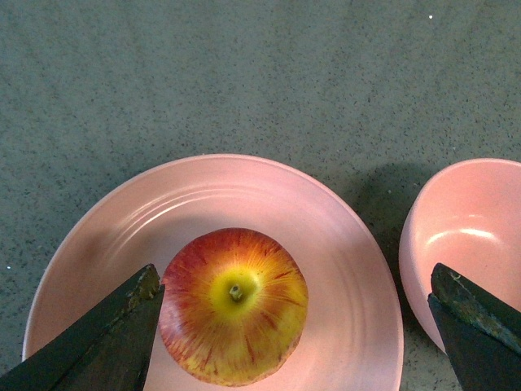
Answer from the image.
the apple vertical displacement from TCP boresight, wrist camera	0.041 m down
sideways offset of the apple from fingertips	0.020 m left
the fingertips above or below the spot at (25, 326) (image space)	above
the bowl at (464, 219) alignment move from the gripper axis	0.140 m right / 0.060 m down
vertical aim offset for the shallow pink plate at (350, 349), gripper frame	0.100 m down
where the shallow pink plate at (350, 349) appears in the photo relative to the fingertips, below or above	below
